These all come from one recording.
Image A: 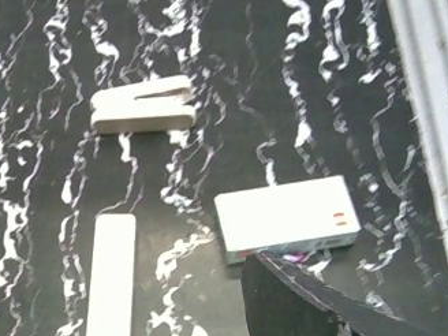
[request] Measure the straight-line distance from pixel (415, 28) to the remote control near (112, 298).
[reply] approx. 44.5 cm
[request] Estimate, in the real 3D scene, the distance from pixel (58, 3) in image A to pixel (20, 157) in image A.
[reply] approx. 22.4 cm
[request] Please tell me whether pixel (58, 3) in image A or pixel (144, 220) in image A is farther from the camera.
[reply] pixel (58, 3) in image A
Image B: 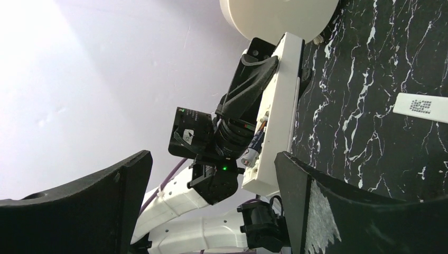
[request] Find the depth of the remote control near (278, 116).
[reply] approx. 16.7 cm
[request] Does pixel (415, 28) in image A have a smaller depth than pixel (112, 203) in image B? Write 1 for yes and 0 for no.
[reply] 0
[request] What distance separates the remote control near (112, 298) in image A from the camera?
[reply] approx. 49.9 cm
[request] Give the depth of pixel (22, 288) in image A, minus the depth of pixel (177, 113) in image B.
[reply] 20.0 cm
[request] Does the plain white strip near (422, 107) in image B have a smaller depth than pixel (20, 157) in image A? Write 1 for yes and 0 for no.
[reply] 1
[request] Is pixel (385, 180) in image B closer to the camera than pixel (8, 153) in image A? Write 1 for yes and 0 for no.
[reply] 1
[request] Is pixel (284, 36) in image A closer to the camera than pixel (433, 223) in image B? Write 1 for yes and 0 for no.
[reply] 0
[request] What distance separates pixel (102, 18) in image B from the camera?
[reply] approx. 68.1 cm
